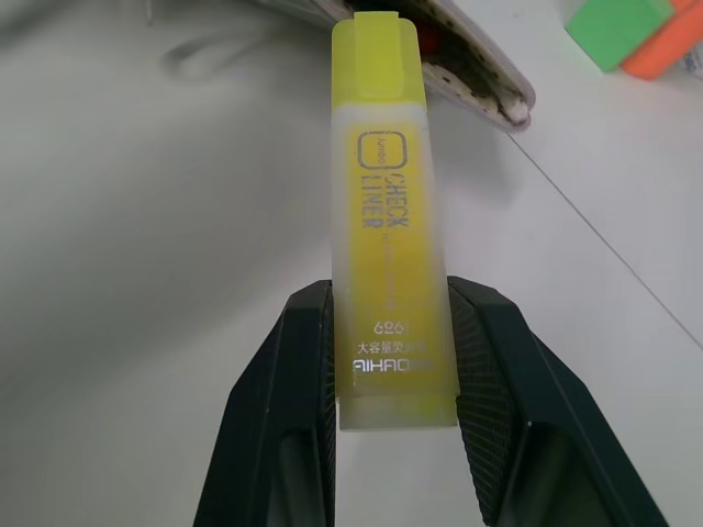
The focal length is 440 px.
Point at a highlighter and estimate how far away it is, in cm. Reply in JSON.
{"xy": [397, 381], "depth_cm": 8.1}
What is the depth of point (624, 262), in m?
0.273
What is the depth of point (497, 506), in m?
0.067
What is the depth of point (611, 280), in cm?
26.3
